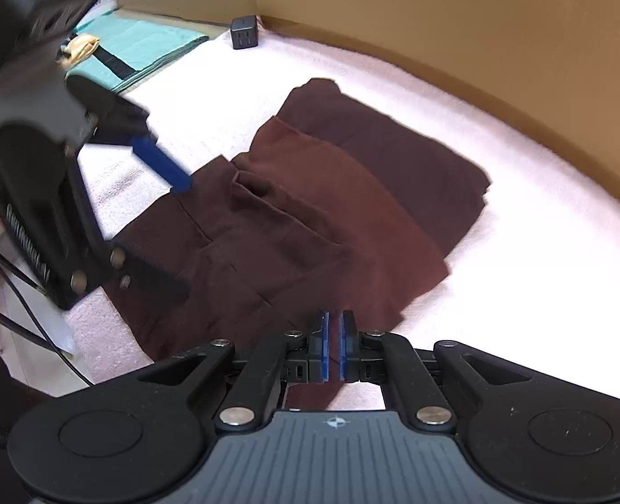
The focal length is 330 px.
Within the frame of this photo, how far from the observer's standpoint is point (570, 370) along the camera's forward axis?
178 mm

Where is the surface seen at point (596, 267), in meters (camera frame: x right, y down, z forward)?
(0.250, 0.013, 0.213)

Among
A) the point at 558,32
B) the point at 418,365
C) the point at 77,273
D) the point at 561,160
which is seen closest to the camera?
the point at 418,365

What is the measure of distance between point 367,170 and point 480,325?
0.13m

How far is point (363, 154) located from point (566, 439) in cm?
22.1

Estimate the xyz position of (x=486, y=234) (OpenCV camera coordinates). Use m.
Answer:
(0.140, -0.014, 0.240)

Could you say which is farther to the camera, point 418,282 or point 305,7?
point 305,7

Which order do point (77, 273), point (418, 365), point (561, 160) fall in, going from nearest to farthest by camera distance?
point (418, 365)
point (77, 273)
point (561, 160)

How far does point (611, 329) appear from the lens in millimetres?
185

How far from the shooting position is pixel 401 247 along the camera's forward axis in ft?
0.67

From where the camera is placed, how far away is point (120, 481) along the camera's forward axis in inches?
1.49

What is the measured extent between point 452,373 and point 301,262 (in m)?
0.14

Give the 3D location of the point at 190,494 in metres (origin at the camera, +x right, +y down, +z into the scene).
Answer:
(-0.019, 0.037, 0.039)

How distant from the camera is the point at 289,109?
0.26m

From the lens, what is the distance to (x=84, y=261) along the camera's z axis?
0.387 feet

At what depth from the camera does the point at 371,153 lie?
234 millimetres

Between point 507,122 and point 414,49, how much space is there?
0.13 meters

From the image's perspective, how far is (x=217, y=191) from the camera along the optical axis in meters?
0.24

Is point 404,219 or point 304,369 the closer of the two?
point 304,369

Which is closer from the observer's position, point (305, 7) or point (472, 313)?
point (472, 313)

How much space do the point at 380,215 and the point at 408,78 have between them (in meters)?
0.25

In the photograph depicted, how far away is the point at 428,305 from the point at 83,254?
206 mm

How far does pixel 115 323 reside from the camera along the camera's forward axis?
0.23m
